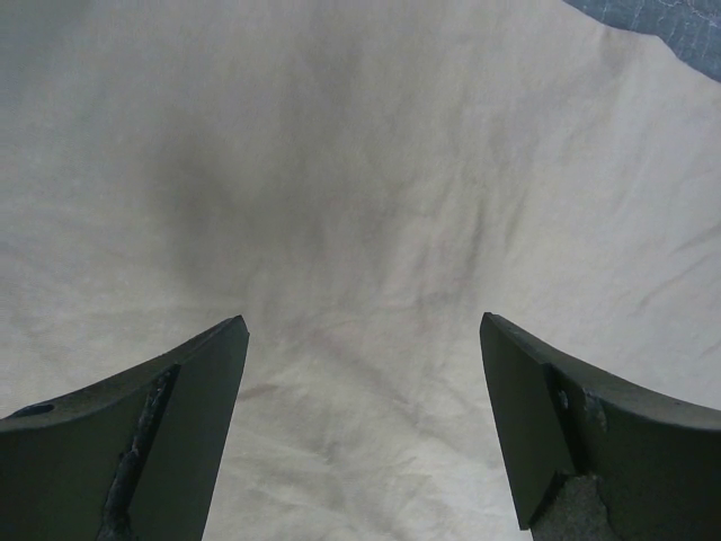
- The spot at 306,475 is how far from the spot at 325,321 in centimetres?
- 7.8 centimeters
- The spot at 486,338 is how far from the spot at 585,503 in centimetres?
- 6.7 centimeters
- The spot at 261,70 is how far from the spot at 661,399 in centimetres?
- 16.4 centimeters
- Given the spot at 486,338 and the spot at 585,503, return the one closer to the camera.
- the spot at 585,503
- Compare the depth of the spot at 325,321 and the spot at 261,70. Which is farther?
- the spot at 325,321
